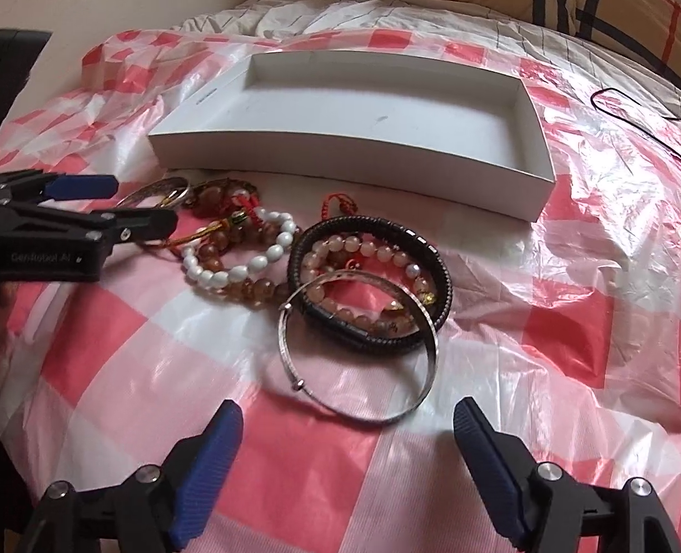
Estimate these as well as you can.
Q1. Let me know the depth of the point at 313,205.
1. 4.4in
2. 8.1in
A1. 2

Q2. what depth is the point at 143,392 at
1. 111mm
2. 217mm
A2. 1

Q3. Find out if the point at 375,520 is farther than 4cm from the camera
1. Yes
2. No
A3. 1

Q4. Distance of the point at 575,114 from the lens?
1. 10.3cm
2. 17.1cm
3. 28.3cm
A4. 3

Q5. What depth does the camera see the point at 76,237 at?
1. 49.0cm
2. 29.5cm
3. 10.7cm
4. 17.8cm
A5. 3

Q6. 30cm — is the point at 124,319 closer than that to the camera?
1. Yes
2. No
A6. 1

